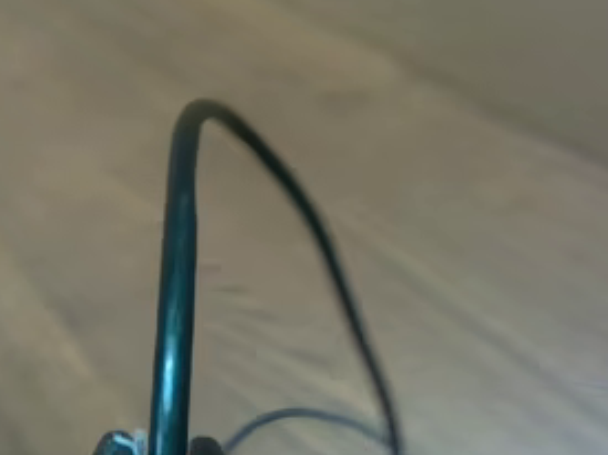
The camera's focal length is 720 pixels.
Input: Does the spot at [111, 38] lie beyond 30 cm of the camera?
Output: yes
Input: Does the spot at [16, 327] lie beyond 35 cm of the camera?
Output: yes
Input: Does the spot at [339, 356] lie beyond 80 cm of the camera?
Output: no
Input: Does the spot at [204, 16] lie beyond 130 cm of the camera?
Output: no
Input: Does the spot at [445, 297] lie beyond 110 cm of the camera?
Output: no
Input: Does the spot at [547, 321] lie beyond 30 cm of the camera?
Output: yes
